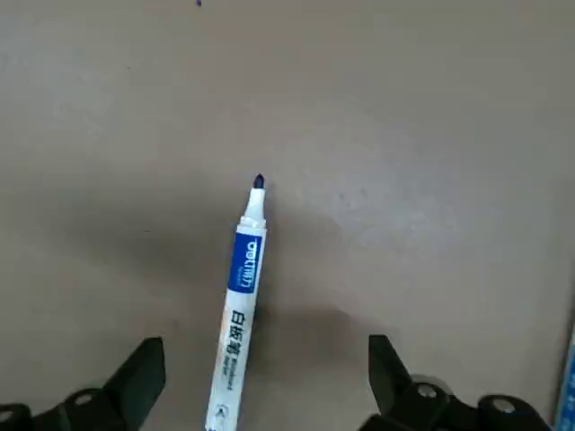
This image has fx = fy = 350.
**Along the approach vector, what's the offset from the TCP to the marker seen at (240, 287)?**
1.4 centimeters

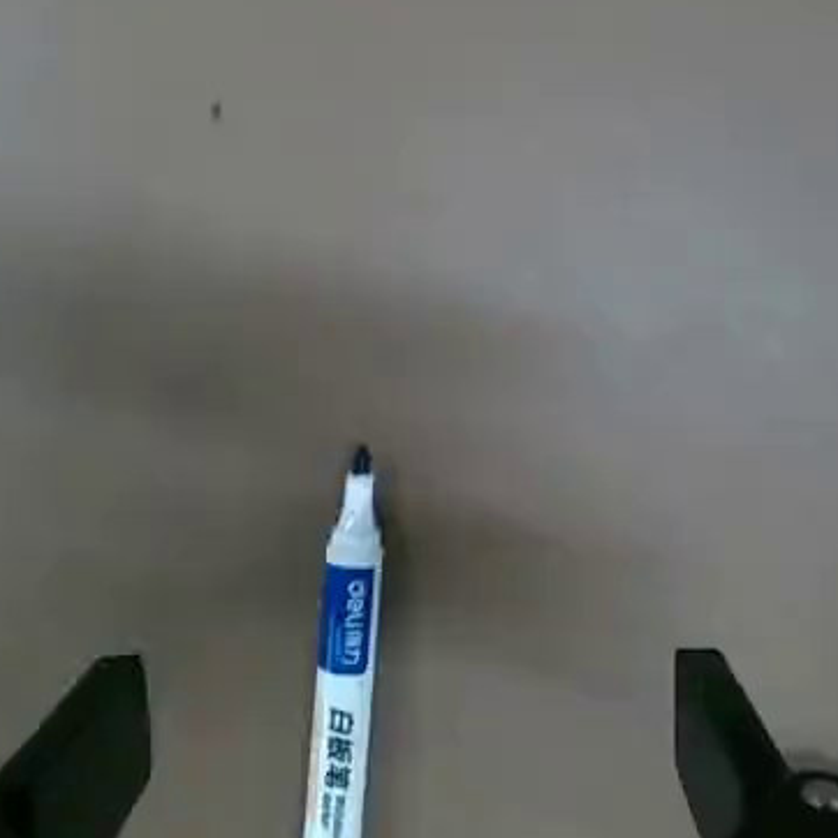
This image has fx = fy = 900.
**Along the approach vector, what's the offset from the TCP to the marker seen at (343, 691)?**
6.9 centimeters

